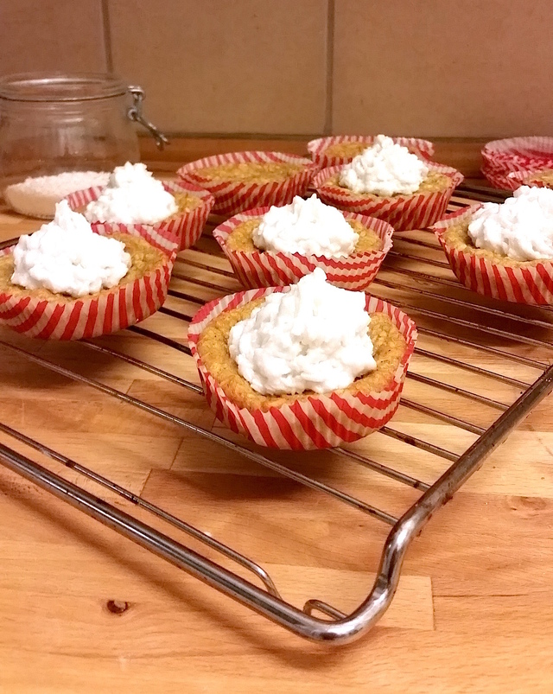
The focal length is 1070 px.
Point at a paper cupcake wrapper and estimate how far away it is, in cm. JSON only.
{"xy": [316, 408], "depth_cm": 32.8}
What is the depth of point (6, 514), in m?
0.334
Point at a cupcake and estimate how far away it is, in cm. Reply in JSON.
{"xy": [302, 363], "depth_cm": 33.9}
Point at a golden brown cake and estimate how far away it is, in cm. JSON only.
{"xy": [252, 397], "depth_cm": 33.8}
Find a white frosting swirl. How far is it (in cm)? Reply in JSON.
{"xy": [305, 339], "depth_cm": 34.3}
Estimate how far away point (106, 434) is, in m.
0.373
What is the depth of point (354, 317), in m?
0.354
